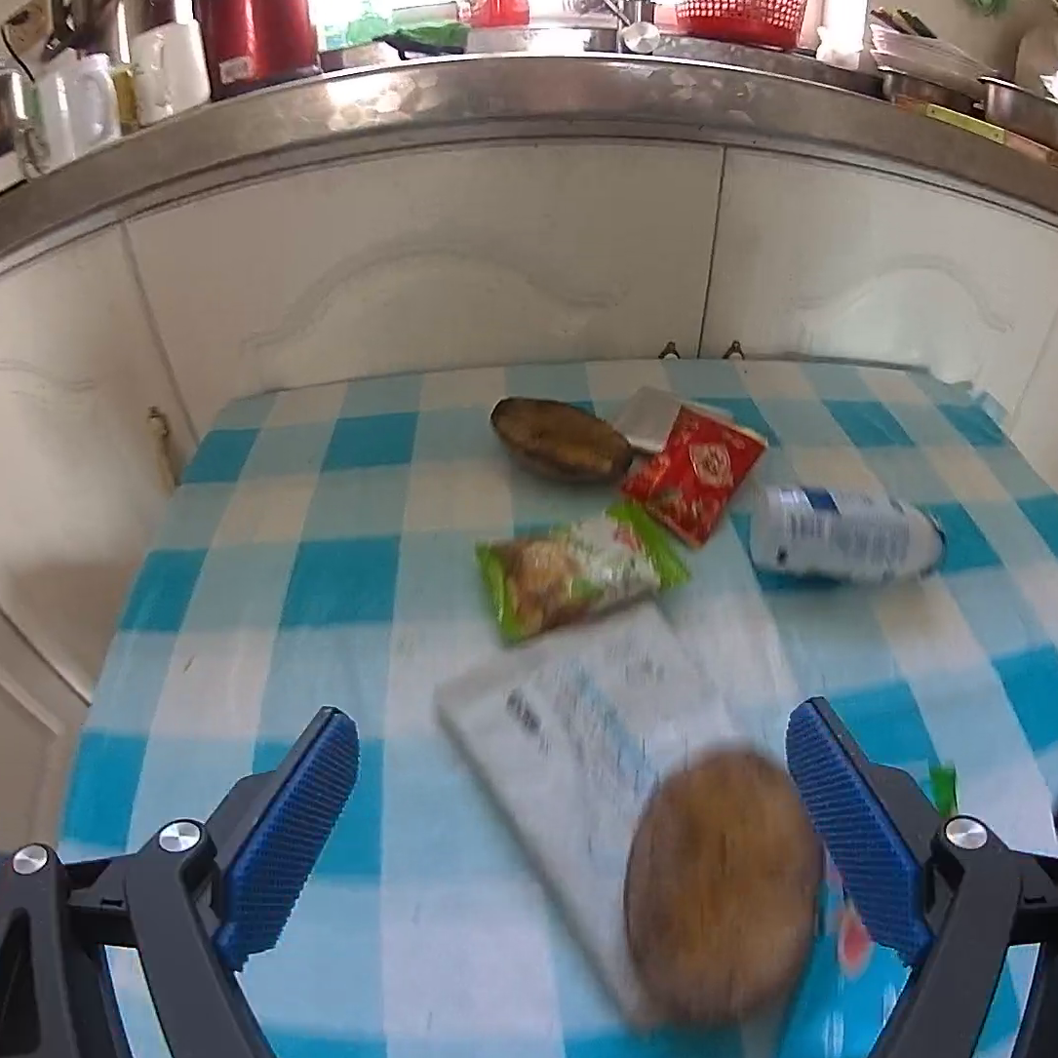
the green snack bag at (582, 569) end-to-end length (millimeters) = 84
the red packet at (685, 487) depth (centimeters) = 29.4
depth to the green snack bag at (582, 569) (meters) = 0.248
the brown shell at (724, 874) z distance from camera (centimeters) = 15.0
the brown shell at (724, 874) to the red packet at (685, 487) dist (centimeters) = 19.1
